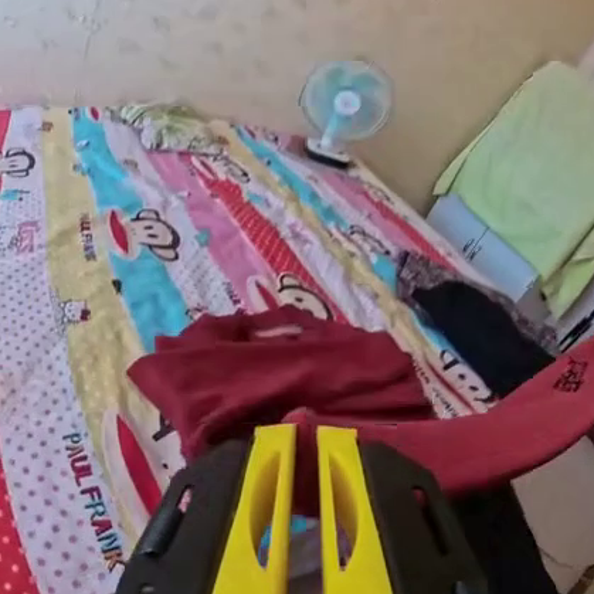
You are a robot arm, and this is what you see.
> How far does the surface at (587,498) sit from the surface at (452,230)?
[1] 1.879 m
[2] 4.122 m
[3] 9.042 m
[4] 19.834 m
[1]
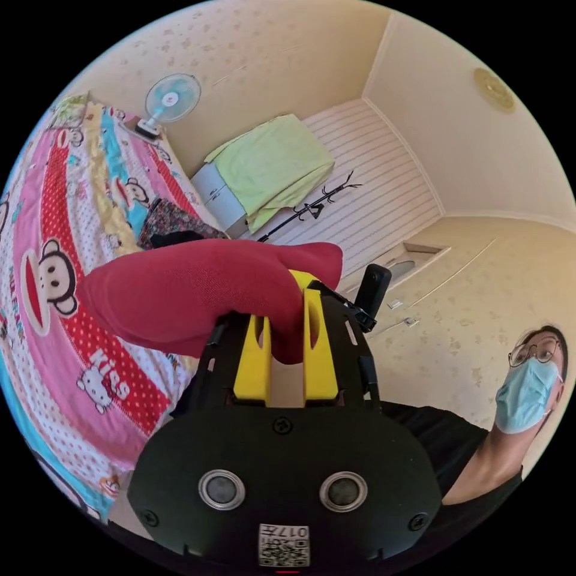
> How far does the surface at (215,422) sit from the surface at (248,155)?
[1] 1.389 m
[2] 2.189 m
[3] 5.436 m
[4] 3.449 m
[2]
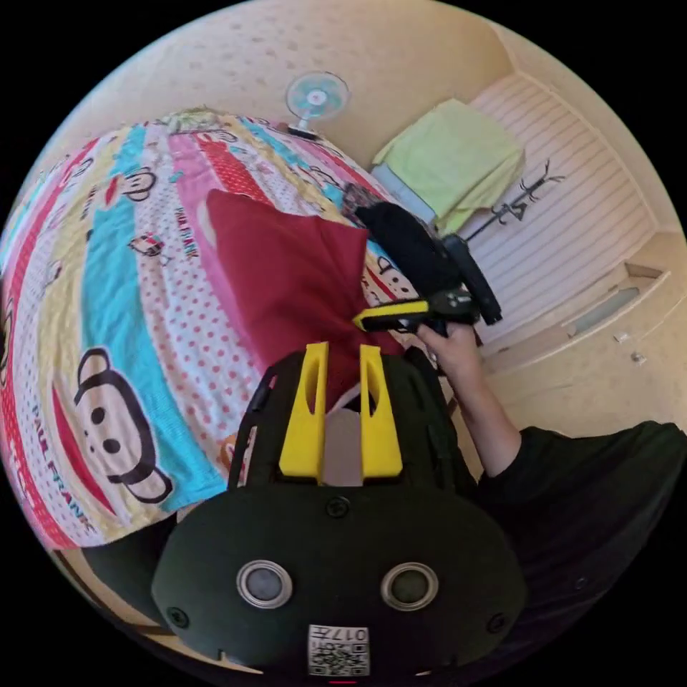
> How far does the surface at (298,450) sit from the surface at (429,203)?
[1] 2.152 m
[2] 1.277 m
[1]
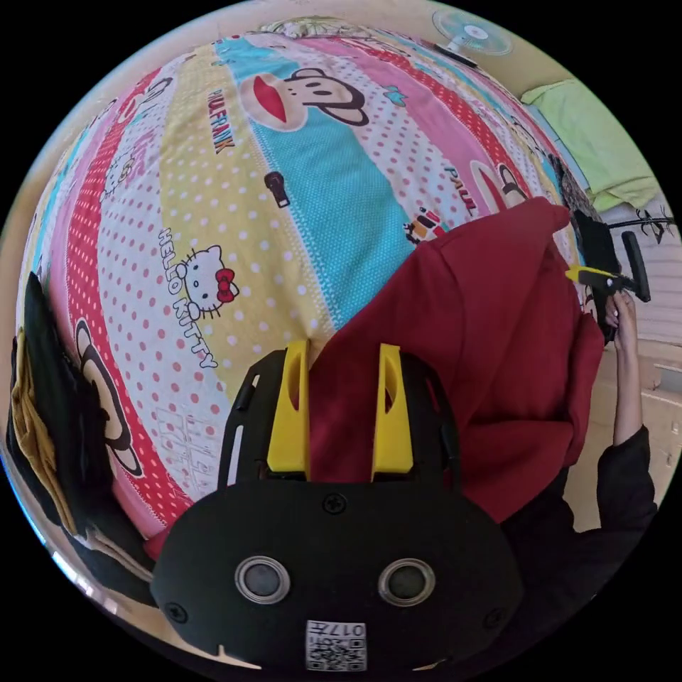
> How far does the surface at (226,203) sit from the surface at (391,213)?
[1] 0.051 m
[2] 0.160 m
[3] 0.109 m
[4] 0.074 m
[2]
